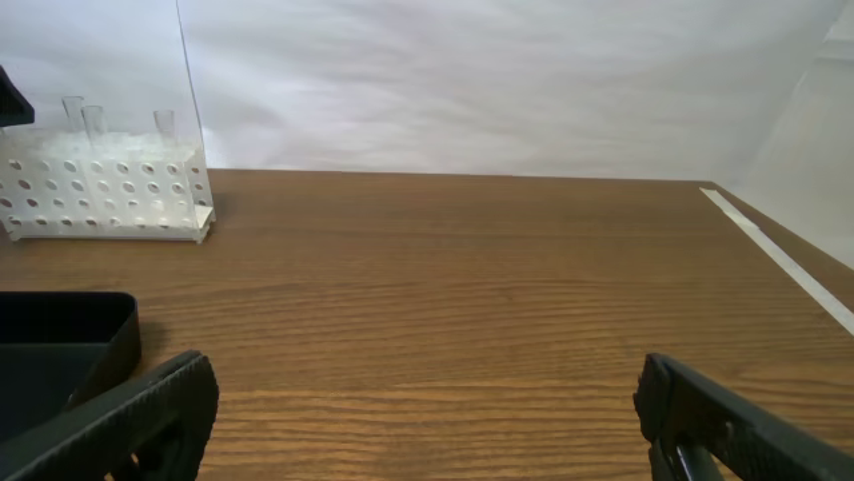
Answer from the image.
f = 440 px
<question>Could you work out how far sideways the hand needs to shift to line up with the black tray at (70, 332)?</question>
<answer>left by 26.5 cm</answer>
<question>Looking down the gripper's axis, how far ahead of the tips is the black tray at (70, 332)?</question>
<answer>13.8 cm</answer>
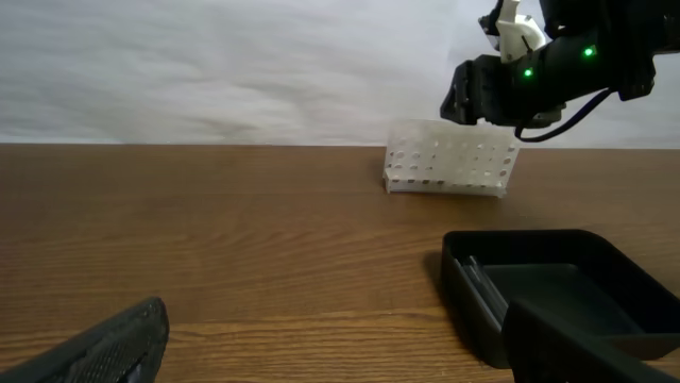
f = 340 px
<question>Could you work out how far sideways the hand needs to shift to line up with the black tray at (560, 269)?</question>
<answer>right by 24.6 cm</answer>
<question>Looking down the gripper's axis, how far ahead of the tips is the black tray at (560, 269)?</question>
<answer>23.9 cm</answer>
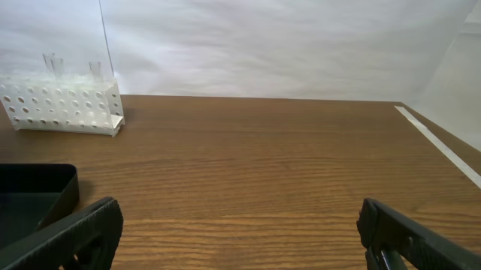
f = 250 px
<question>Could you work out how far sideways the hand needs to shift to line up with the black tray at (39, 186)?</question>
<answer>left by 26.6 cm</answer>
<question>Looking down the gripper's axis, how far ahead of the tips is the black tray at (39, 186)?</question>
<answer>13.9 cm</answer>
